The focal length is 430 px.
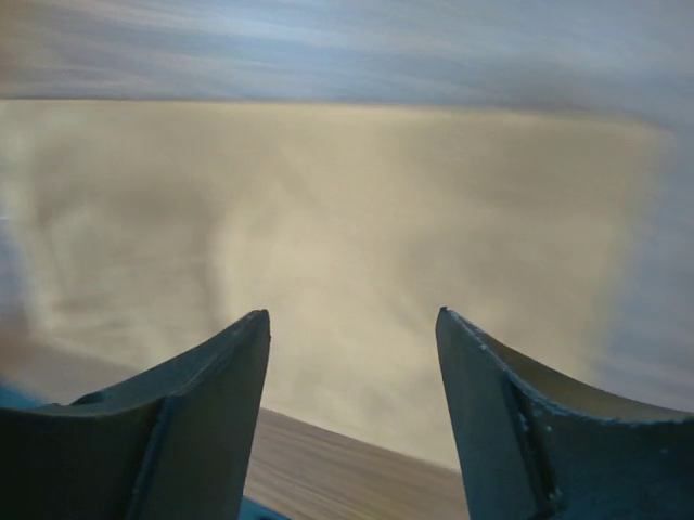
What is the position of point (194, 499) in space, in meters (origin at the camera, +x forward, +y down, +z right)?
(0.079, 0.044, -0.030)

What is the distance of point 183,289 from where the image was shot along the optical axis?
338mm

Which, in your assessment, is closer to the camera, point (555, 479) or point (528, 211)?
point (555, 479)

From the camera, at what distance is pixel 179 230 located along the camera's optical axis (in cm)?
31.6

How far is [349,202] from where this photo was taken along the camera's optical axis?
0.851 ft

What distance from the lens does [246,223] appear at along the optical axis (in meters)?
0.292

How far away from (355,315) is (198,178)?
0.468ft

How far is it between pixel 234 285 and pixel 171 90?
139mm

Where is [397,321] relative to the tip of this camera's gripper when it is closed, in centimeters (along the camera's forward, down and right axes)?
(13.0, 1.8, 2.9)

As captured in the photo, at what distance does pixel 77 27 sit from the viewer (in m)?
0.282

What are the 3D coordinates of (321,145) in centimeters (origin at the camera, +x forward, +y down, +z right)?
(25.2, -7.2, -2.0)

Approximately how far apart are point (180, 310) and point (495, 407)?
0.314 meters

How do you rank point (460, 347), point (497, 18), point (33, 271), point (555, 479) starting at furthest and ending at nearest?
point (33, 271)
point (497, 18)
point (460, 347)
point (555, 479)

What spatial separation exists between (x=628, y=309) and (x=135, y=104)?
1.085ft

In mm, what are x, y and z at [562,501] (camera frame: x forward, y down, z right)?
(63, 35, 31)

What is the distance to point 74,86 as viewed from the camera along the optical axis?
0.987 ft

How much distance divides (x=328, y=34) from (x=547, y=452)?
229 mm

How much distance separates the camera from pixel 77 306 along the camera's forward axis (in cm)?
39.6

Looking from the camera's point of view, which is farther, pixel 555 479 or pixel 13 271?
pixel 13 271

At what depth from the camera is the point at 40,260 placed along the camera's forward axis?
1.280 feet

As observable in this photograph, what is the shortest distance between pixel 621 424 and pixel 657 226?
0.204 m

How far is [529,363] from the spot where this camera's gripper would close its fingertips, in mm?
68

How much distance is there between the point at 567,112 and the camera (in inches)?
7.96

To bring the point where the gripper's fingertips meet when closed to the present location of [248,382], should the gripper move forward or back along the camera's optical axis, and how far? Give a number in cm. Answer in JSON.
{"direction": "back", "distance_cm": 3.3}

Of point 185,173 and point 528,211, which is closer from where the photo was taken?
point 528,211

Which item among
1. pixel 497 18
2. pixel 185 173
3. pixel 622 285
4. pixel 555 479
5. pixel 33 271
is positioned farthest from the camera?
pixel 33 271

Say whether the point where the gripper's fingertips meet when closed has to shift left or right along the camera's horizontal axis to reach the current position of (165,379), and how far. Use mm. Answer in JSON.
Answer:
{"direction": "left", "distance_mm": 37}
